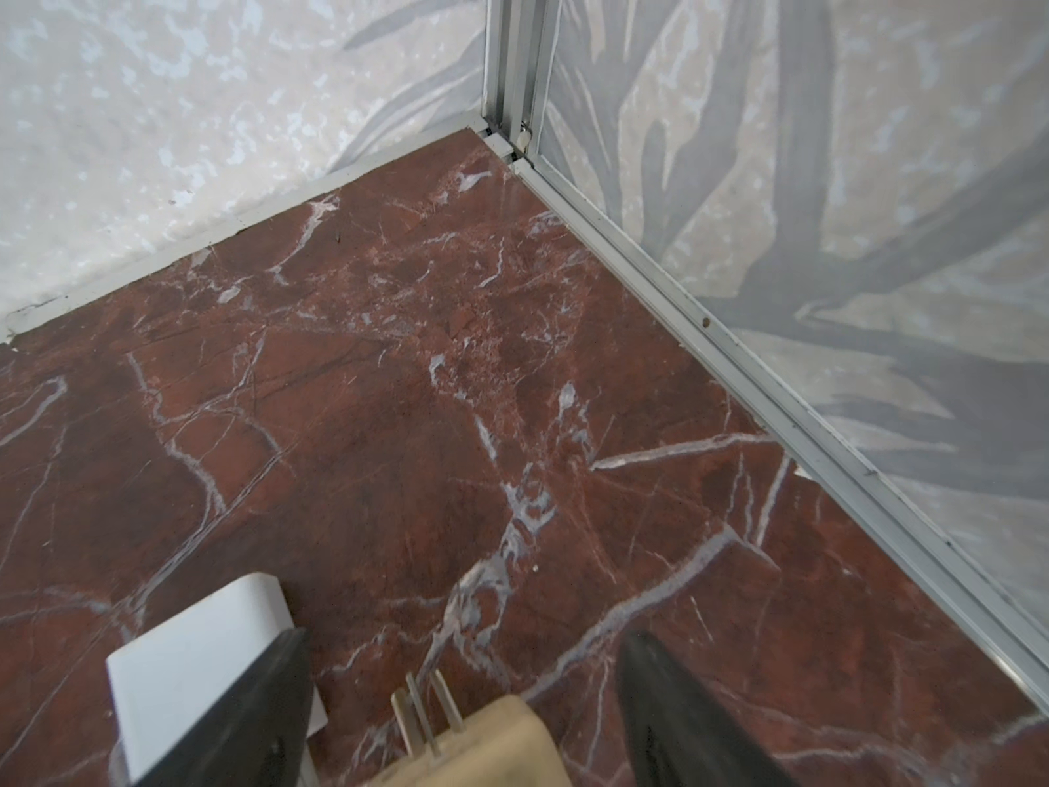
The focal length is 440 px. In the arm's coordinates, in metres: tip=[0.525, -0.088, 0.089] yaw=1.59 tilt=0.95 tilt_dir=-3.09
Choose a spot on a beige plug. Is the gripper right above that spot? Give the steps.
Beige plug: pixel (489, 742)
Spot straight below the gripper: (473, 648)
Gap right in the picture: about 0.006 m
Gap up in the picture: about -0.019 m
Picture right, in the arm's axes = (cos(yaw), sin(yaw)) = (cos(1.59), sin(1.59)) = (-0.019, 1.000)
Picture up, in the arm's axes = (-sin(yaw), cos(yaw)) = (-1.000, -0.019)
Move = gap right * picture right + gap up * picture up = 0.006 * (-0.019, 1.000) + (-0.019) * (-1.000, -0.019) = (0.019, 0.006) m
New position = tip + move = (0.525, -0.088) + (0.019, 0.006) = (0.544, -0.082) m
Length of the move = sqrt(0.019^2 + 0.006^2) = 0.01992 m
Lined up (within 0.02 m)? 0.01992 < 0.02, so yes
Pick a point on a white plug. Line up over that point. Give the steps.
White plug: pixel (204, 673)
Spot straight below the gripper: (473, 648)
Gap right in the picture: about -0.082 m
Gap up in the picture: about -0.007 m
Picture right, in the arm's axes = (cos(yaw), sin(yaw)) = (cos(1.59), sin(1.59)) = (-0.019, 1.000)
Picture up, in the arm's axes = (-sin(yaw), cos(yaw)) = (-1.000, -0.019)
Move = gap right * picture right + gap up * picture up = -0.082 * (-0.019, 1.000) + (-0.007) * (-1.000, -0.019) = (0.009, -0.082) m
New position = tip + move = (0.525, -0.088) + (0.009, -0.082) = (0.534, -0.170) m
Length of the move = sqrt(0.009^2 + (-0.082)^2) = 0.082 m
Already lined up (within 0.02 m)? 0.082 >= 0.02, so no
